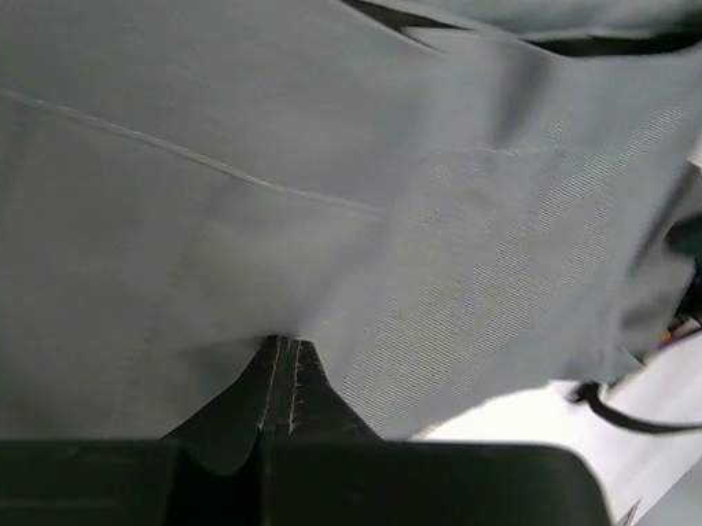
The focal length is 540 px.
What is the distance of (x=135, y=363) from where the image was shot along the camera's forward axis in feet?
0.447

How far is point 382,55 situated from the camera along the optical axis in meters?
0.147

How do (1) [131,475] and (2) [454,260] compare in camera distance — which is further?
(2) [454,260]

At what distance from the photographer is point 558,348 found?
294 mm

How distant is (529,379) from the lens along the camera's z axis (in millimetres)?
289

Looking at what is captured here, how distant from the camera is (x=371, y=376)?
0.202 meters

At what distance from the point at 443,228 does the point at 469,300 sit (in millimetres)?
39

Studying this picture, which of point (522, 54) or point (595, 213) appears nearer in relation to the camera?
point (522, 54)

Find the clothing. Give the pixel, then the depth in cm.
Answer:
[224, 121], 12.6 cm

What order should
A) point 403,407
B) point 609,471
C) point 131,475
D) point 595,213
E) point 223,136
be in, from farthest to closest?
point 609,471
point 595,213
point 403,407
point 223,136
point 131,475

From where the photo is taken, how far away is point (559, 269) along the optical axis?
0.847ft

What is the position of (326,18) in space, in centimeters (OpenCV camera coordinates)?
(-0.6, -5.8, 13.1)

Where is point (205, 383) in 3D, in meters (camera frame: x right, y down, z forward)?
(-0.042, 0.035, 0.153)

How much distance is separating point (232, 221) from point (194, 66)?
3.9cm

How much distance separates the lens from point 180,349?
0.472ft

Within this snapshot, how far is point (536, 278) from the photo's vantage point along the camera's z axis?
0.816 feet

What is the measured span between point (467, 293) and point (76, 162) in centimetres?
15.5

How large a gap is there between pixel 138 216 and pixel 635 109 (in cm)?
21.3
